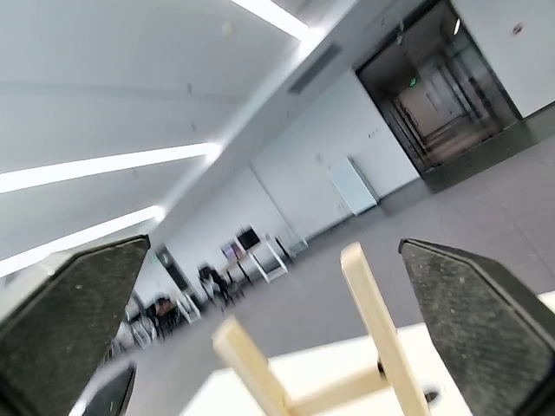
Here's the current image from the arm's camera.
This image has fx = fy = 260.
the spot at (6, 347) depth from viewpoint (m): 0.046
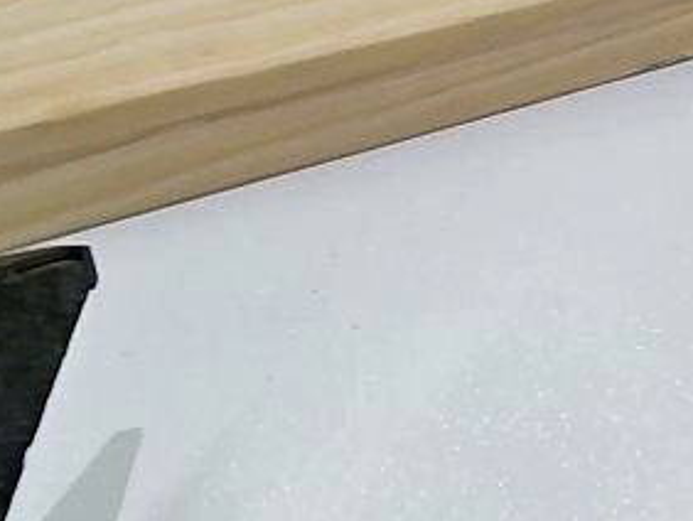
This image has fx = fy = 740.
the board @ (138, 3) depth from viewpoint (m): 0.157
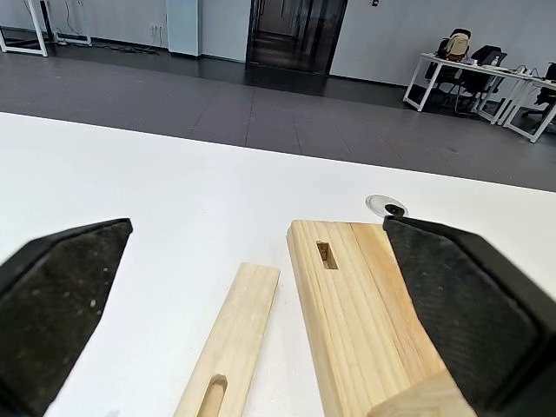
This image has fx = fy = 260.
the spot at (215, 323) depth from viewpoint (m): 0.208
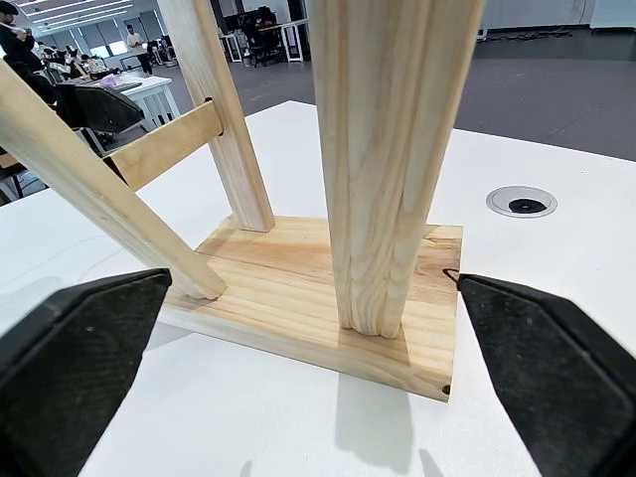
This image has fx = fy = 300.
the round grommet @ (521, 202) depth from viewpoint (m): 0.297
